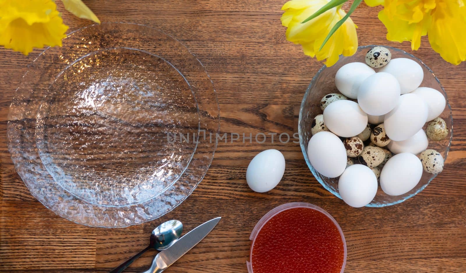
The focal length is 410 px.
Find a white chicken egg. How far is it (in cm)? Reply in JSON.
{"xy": [406, 117], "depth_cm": 45.1}
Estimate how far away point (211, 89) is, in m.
0.53
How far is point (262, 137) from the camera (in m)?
0.54
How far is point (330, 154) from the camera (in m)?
0.46
